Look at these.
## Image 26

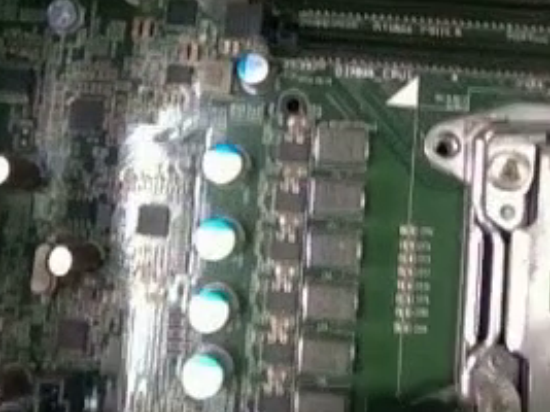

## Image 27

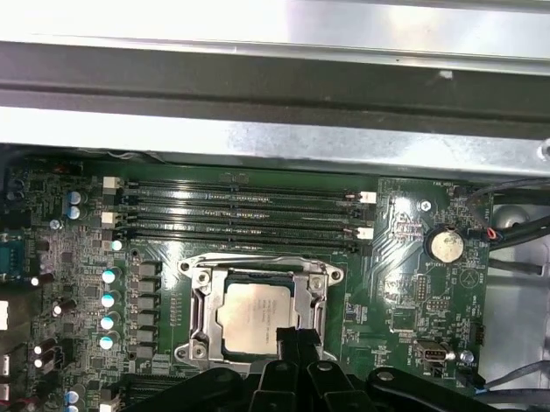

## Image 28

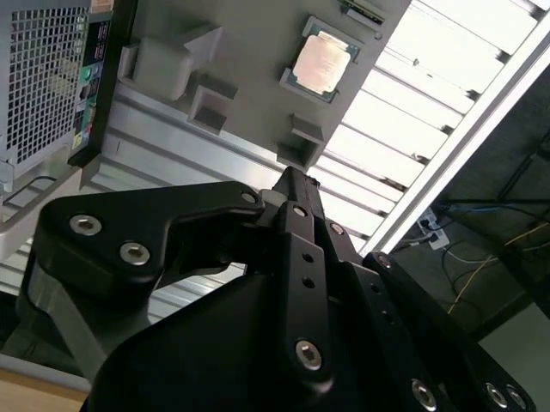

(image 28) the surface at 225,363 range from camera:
6.2 cm.
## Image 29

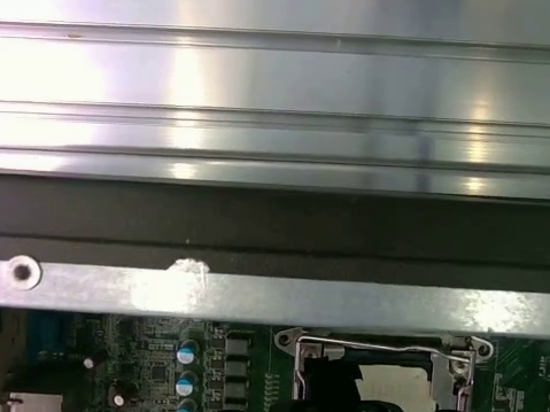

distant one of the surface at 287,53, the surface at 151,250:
The surface at 287,53.
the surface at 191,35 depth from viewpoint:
22.1 cm.
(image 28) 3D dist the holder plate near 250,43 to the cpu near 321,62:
6.8 cm.
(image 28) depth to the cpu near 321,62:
30.5 cm.
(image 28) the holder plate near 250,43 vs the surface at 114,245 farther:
The holder plate near 250,43.
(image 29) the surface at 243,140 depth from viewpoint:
22.6 cm.
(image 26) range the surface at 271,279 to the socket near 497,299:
4.6 cm.
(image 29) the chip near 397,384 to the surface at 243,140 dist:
13.7 cm.
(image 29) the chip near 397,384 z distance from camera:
20.7 cm.
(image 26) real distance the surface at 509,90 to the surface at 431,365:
6.0 cm.
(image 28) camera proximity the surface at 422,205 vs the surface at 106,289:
The surface at 106,289.
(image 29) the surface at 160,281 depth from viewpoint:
6.4 cm.
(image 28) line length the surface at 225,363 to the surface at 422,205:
38.9 cm.
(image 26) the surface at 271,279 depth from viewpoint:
17.2 cm.
